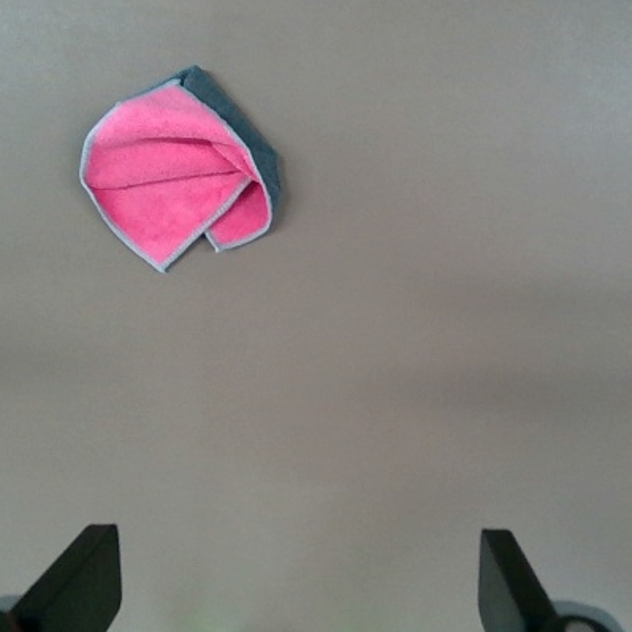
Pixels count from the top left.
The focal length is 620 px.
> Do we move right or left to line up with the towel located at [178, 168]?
left
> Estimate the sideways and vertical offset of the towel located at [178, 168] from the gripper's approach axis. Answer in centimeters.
left: 12.6, then up: 14.3
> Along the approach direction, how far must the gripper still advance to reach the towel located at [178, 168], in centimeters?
36.7
